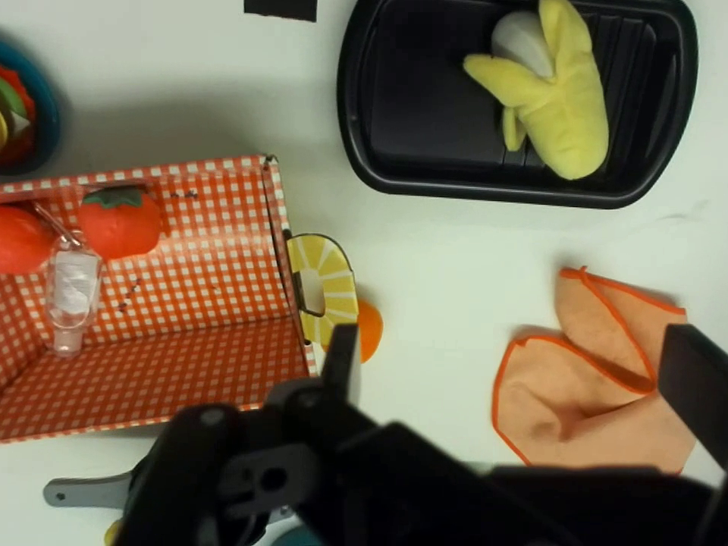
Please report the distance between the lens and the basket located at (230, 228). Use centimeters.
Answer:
About 44.9 centimeters.
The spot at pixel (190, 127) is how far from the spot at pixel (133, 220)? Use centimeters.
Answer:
I get 8.0 centimeters.
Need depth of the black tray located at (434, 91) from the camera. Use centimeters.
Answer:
It's 41.1 centimeters away.
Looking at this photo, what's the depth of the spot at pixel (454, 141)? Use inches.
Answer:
About 16.8 inches from the camera.
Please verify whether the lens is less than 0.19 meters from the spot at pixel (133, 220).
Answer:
No.
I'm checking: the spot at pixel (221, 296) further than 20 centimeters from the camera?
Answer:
Yes.
